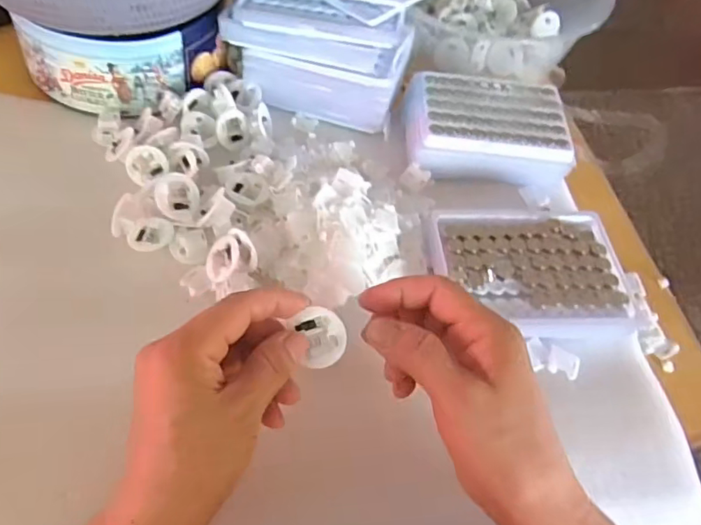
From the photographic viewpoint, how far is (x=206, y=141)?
43.8cm

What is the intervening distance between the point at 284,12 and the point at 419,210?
0.189 metres

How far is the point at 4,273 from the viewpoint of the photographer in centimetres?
35.3

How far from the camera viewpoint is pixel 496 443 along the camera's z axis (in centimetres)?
25.4

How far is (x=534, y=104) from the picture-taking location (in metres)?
0.488

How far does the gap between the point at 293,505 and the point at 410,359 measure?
24.6 cm

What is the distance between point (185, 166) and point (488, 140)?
244mm

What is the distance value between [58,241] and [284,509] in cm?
28.1

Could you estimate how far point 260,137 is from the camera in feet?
1.461

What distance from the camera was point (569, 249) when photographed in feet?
1.351

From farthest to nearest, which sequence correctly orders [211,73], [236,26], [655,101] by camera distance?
[655,101]
[211,73]
[236,26]

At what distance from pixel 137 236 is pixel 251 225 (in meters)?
0.082

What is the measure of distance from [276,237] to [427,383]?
0.176 metres

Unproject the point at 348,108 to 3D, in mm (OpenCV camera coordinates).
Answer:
(-3, -133, 474)

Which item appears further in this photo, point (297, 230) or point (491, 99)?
point (491, 99)

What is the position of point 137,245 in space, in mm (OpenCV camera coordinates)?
(-155, -12, 379)

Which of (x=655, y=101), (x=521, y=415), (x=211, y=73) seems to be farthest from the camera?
(x=655, y=101)

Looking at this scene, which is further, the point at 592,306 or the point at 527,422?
the point at 592,306

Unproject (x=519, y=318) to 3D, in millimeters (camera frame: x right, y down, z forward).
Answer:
(112, 38, 378)

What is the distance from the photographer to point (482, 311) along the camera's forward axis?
278mm

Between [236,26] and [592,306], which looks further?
[236,26]

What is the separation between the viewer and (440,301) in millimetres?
286

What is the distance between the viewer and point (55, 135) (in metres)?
0.418
